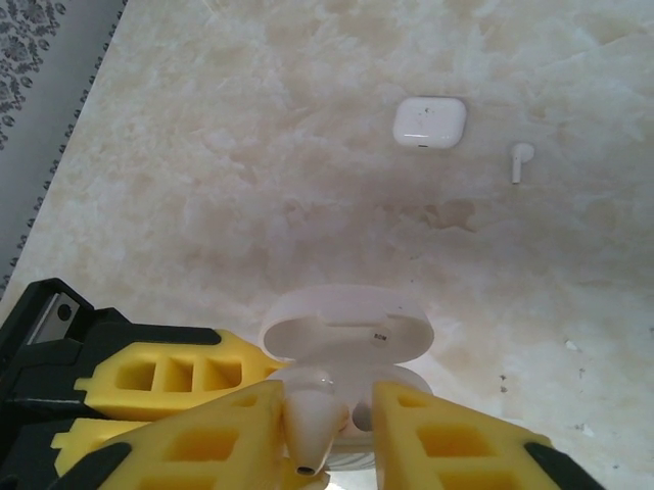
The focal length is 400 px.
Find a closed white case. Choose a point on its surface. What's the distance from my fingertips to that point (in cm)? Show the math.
Where the fingertips would meet: pixel (329, 401), depth ≈ 9.3 cm
Closed white case: pixel (429, 123), depth ≈ 33.6 cm
Ahead = object depth - fingertip depth = 33.6 - 9.3 = 24.3 cm
Right of the fingertips ≈ 8.5 cm
Down from the fingertips ≈ -14.1 cm
Straight-line distance = sqrt(ahead^2 + right^2 + down^2) = sqrt(24.3^2 + 8.5^2 + (-14.1)^2) = 29.4 cm
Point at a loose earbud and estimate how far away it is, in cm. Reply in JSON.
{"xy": [521, 159], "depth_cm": 31.9}
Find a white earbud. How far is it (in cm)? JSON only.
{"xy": [312, 419], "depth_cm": 8.5}
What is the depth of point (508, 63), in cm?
34.8
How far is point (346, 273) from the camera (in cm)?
35.0
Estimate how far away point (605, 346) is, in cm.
26.9
